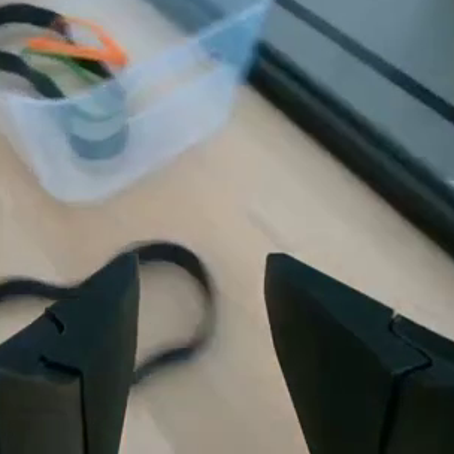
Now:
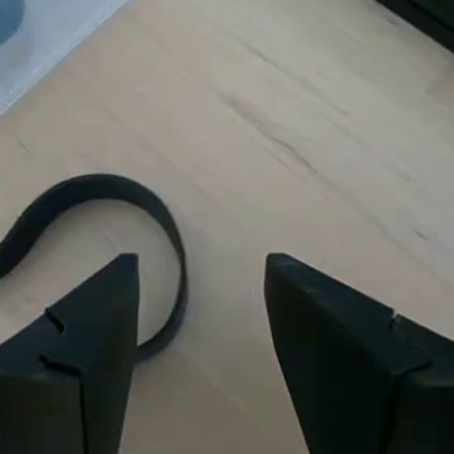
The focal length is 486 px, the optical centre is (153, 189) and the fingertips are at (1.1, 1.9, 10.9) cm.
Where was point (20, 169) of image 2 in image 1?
[110, 232]
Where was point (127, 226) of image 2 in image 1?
[175, 280]
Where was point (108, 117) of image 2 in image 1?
[171, 212]
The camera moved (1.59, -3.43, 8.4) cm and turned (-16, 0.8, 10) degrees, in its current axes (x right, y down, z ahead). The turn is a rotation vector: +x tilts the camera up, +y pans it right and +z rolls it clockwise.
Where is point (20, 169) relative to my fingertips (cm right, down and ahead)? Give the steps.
Same point in image 1: (110, 232)
Lens distortion: small
Corrected for the turn = (110, 232) rotated by (16, -0.8, -10) degrees = (99, 103)
Shift in x = 99 − 20 = 79 px
Pixels from centre = 99 − 153 = -54 px
Depth = (focal length × move right − pixels from centre × move ahead) ÷ shift = (486 × 1.59 − (-54) × 8.4) ÷ 79 = (772.74 − (-453.6)) ÷ 79 = 1226.34 ÷ 79 = 15.5 cm
Right of the camera = (x − centre x) × depth ÷ focal length = (20 − 153) × 15.5 ÷ 486 = -4.2 cm
Down from the camera = (y − centre y) × depth ÷ focal length = (169 − 189) × 15.5 ÷ 486 = -0.6 cm
Offset = (right, down, depth) − fingertips = (-4.2, -0.6, 15.5) − (1.1, 1.9, 10.9) = (-5.3, -2.5, 4.6) cm
Between the fingers? no
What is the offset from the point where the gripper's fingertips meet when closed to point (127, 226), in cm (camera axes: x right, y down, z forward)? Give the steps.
Same point in image 1: (175, 280)
Lens distortion: small
Corrected for the turn = (175, 280) rotated by (16, -0.8, -10) degrees = (171, 139)
Shift in y = 139 − 226 = -87 px
Pixels from centre = 139 − 189 = -50 px
Depth = (focal length × move down − pixels from centre × move ahead) ÷ shift = (486 × (-3.43) − (-50) × 8.4) ÷ (-87) = (-1666.98 − (-420)) ÷ (-87) = -1246.98 ÷ (-87) = 14.3 cm
Right of the camera = (x − centre x) × depth ÷ focal length = (127 − 153) × 14.3 ÷ 486 = -0.8 cm
Down from the camera = (y − centre y) × depth ÷ focal length = (226 − 189) × 14.3 ÷ 486 = 1.1 cm
Offset = (right, down, depth) − fingertips = (-0.8, 1.1, 14.3) − (1.1, 1.9, 10.9) = (-1.9, -0.8, 3.4) cm
Between the fingers? no
